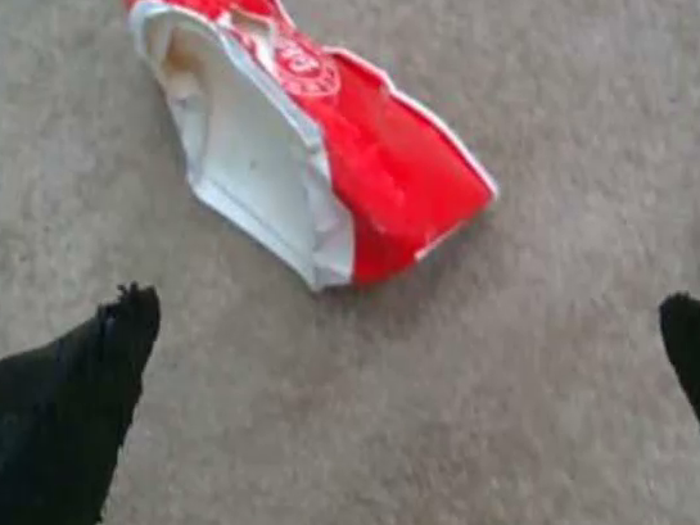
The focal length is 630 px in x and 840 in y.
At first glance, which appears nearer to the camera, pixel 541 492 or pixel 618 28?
pixel 541 492

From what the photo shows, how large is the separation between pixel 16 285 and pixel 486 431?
182 millimetres

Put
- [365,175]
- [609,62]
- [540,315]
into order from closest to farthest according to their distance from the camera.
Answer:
[365,175]
[540,315]
[609,62]

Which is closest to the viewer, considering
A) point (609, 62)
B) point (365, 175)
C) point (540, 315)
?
point (365, 175)

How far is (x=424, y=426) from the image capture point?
9.20 inches

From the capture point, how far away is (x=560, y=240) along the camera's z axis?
0.275 meters

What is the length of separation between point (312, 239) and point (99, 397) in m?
0.130

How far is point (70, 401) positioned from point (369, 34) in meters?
0.247

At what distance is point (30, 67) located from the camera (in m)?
0.278

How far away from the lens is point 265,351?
9.39 inches

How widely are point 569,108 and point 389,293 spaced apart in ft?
0.406

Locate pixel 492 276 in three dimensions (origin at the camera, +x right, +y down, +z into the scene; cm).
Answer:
(6.0, 0.5, 26.4)

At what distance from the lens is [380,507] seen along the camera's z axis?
0.220 metres

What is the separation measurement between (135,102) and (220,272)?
0.246ft

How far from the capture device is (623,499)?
23.1 cm

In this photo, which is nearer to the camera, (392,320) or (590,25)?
(392,320)

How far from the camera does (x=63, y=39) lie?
0.286 meters

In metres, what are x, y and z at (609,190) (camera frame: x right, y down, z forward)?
(0.120, -0.025, 0.289)

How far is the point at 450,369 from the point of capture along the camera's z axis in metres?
0.245

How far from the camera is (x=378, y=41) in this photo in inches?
12.16

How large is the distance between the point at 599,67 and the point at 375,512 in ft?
0.688

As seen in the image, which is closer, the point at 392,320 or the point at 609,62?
the point at 392,320

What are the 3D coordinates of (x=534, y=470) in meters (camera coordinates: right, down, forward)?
(0.070, 0.059, 0.232)
